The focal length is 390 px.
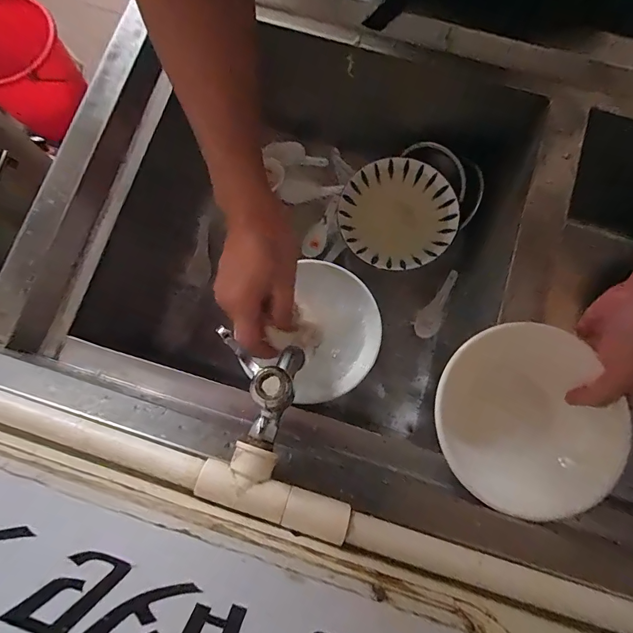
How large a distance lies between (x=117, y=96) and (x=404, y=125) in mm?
464

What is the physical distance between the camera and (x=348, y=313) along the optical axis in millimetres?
524

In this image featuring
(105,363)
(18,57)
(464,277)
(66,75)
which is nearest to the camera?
(105,363)

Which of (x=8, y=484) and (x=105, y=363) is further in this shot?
(x=105, y=363)

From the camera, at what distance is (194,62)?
1.061ft

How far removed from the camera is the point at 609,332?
36.5cm

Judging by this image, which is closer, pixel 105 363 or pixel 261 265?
pixel 261 265

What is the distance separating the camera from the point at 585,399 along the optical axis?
0.368 meters

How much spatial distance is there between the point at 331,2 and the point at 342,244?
0.331 metres

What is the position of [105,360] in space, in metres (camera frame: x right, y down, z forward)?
(-0.231, 0.048, 0.431)

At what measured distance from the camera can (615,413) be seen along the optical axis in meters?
0.363

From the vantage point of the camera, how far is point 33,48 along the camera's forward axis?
1031 millimetres

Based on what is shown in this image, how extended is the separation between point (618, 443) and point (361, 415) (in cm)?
34.3

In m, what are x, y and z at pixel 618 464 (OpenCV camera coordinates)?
(0.266, 0.130, 0.347)

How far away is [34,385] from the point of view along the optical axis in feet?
1.033

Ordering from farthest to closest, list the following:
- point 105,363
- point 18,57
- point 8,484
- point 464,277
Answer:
point 18,57 → point 464,277 → point 105,363 → point 8,484

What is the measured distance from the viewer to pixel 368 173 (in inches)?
26.04

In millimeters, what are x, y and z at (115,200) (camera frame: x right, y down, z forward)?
(-234, -135, 457)

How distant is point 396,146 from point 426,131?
5.5 centimetres

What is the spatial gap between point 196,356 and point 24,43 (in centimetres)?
102.1

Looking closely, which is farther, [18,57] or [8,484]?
[18,57]

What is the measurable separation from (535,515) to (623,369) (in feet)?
0.505

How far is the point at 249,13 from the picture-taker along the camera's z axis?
1.086 feet
